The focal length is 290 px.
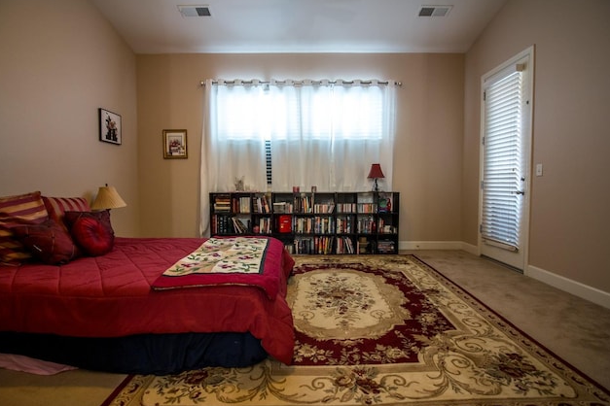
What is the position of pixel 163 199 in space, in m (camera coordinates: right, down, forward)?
(-2.19, -0.05, 4.47)

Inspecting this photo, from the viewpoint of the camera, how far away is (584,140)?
259 centimetres

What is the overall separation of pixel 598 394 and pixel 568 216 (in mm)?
1902

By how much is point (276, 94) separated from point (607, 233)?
13.2ft

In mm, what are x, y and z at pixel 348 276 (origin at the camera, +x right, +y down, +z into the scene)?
(487, 821, 3223)

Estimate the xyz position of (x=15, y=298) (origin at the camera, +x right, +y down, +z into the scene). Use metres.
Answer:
(-1.53, 0.51, 1.52)

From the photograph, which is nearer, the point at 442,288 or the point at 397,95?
the point at 442,288

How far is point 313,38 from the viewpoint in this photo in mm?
4134

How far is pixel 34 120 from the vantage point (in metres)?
2.61

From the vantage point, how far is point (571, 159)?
270 centimetres

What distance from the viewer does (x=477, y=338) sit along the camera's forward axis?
1.91m

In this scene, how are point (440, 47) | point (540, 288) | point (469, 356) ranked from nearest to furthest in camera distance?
point (469, 356), point (540, 288), point (440, 47)

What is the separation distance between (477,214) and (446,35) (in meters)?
2.60

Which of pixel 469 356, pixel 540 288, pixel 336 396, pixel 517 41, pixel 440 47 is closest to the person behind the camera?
pixel 336 396

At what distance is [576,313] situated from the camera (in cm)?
227

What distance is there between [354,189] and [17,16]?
402 cm

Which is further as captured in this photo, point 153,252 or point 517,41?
point 517,41

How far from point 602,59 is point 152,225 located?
18.1ft

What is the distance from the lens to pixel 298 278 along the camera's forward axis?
3.15 m

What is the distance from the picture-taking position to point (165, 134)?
4.44 m

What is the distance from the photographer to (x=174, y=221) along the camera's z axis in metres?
4.49

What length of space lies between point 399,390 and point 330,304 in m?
1.07

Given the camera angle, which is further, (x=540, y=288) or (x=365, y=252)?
(x=365, y=252)
